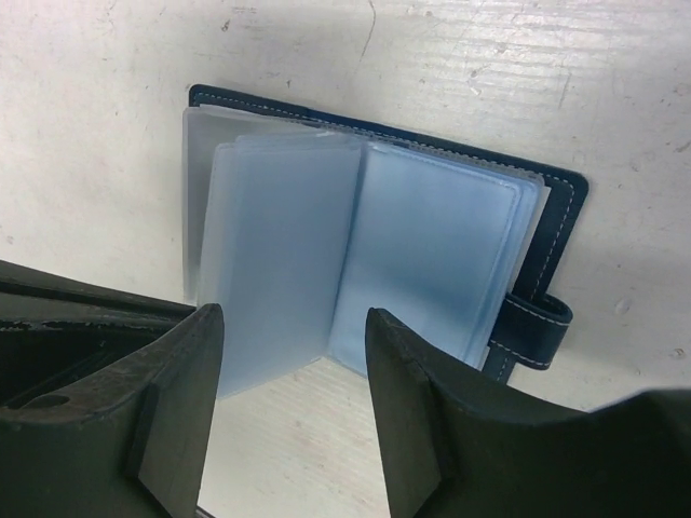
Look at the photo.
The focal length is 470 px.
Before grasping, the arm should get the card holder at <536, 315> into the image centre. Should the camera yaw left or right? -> right
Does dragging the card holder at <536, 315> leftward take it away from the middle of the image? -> no
